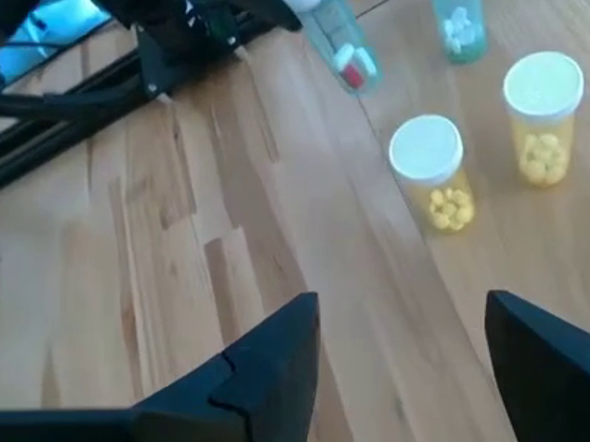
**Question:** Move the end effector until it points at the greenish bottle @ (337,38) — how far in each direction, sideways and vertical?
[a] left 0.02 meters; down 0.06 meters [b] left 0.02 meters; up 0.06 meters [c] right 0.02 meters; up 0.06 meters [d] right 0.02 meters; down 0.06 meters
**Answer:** b

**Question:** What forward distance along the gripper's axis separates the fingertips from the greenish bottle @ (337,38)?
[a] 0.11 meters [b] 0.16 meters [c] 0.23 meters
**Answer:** b

